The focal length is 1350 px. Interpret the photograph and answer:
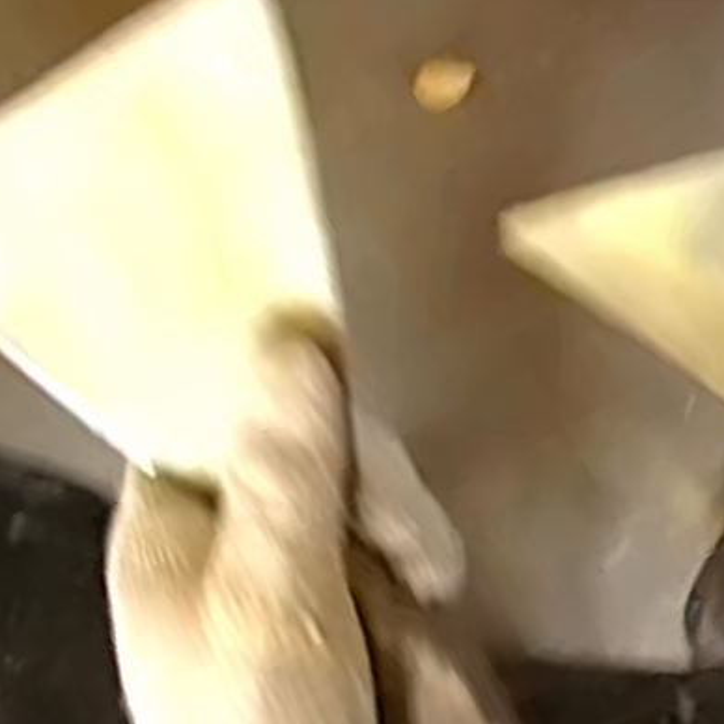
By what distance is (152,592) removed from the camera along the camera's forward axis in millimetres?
316

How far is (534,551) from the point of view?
82.6 cm

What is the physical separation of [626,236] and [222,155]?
106mm

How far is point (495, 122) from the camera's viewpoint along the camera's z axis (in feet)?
3.283

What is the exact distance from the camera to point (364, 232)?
1.021 m

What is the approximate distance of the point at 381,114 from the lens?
1005 mm

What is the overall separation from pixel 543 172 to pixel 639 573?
0.327 metres

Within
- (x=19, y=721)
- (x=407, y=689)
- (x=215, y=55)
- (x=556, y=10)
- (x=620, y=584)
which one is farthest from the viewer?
(x=556, y=10)

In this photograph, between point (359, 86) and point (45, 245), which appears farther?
point (359, 86)

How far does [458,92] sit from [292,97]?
2.000 feet

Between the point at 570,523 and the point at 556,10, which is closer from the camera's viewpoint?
the point at 570,523

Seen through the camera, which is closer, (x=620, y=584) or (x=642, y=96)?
(x=620, y=584)

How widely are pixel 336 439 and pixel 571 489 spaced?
56.4cm

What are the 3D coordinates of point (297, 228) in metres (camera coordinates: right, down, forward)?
(-0.014, -0.030, 0.298)

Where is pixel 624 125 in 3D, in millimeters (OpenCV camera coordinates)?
(193, -173, 974)

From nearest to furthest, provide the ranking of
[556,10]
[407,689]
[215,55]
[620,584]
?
[215,55] < [407,689] < [620,584] < [556,10]

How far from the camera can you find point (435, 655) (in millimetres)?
324

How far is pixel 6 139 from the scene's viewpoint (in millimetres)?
299

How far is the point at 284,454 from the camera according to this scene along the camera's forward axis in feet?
0.968

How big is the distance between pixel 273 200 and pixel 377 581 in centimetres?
9.2

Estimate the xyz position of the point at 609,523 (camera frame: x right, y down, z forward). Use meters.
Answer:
(0.154, 0.100, 0.839)

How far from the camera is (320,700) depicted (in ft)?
0.959

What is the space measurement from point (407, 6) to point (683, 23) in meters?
0.200
